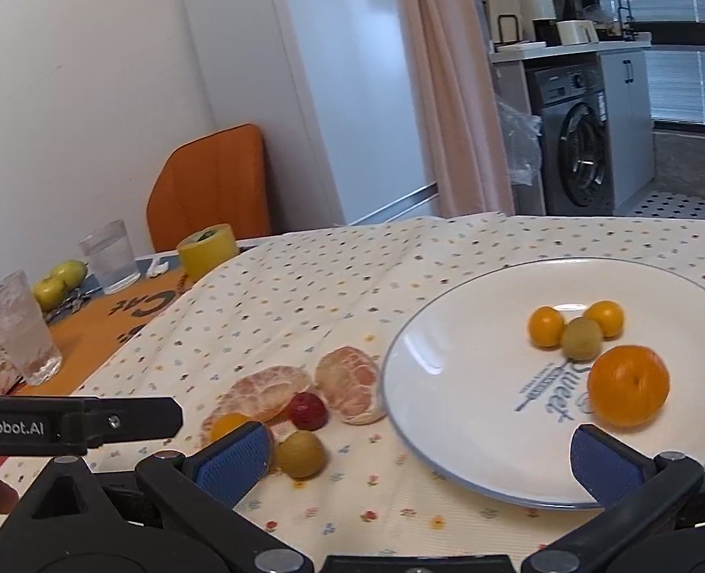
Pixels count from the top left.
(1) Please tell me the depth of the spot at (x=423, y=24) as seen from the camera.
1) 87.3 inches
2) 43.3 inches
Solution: 2) 43.3 inches
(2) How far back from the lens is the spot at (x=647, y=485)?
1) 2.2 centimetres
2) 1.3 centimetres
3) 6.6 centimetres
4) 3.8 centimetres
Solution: 3) 6.6 centimetres
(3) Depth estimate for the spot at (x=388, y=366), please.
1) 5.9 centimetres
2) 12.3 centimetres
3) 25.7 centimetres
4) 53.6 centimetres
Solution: 3) 25.7 centimetres
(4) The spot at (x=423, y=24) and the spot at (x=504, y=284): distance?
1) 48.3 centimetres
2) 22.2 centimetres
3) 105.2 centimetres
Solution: 3) 105.2 centimetres
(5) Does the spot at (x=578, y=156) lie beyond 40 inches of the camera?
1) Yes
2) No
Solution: 1) Yes
